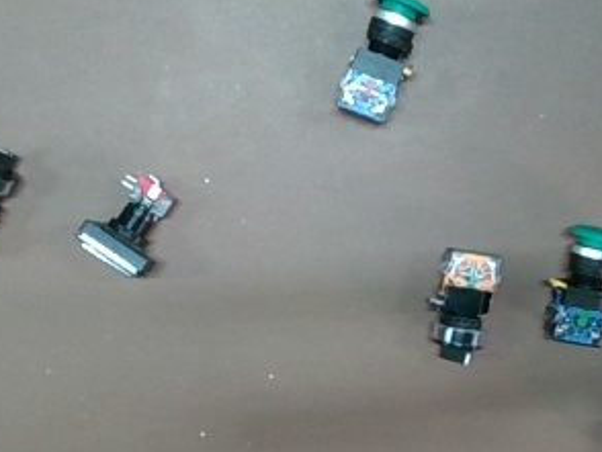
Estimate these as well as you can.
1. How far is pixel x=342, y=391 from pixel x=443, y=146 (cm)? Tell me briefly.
The distance is about 18.6 centimetres.
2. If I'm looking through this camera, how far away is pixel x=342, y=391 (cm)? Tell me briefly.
56.3 centimetres.
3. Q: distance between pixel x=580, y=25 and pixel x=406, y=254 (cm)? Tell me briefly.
Best guess: 18.8 centimetres.
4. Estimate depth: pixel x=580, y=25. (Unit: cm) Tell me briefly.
Its depth is about 53.9 centimetres.
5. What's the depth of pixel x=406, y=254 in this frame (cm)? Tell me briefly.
I'd say 55.4 centimetres.
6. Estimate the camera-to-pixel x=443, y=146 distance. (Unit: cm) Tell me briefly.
Its depth is about 54.8 centimetres.
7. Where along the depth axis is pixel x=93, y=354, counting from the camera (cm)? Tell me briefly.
Roughly 56.8 centimetres from the viewpoint.
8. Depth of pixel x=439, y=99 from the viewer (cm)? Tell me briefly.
The depth is 54.6 centimetres.
